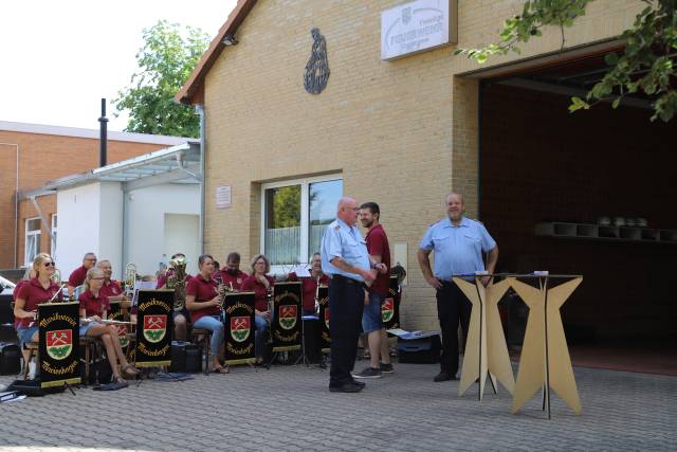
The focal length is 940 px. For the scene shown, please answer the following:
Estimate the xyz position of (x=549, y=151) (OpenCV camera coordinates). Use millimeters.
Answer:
(3696, -1297, 16422)

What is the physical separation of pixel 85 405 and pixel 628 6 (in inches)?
295

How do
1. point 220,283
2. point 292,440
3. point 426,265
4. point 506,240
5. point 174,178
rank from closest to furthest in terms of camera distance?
point 292,440 < point 426,265 < point 220,283 < point 506,240 < point 174,178

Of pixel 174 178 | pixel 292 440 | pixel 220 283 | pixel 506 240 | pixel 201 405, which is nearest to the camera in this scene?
pixel 292 440

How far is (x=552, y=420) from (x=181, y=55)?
44.9 meters

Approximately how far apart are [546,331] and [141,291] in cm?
500

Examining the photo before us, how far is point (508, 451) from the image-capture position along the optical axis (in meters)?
6.61

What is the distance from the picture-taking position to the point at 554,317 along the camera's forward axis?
27.0ft

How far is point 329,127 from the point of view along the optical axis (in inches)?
617

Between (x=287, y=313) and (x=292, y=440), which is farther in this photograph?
(x=287, y=313)

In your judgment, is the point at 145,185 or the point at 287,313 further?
the point at 145,185

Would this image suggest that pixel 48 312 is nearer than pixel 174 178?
Yes

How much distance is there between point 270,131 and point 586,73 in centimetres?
566

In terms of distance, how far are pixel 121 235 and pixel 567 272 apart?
12.9m

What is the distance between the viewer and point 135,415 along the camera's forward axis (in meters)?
8.45

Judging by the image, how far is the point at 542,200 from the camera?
16312 millimetres

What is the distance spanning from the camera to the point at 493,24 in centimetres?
1271

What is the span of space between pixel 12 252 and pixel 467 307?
27889mm

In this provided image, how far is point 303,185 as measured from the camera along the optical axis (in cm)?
1684

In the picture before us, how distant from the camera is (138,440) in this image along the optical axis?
717 centimetres

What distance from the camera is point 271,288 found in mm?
12844

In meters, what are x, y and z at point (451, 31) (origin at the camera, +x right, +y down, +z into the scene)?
(1.59, -2.74, 13.20)

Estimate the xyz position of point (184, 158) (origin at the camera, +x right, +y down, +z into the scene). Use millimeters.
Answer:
(-3193, -1404, 19453)
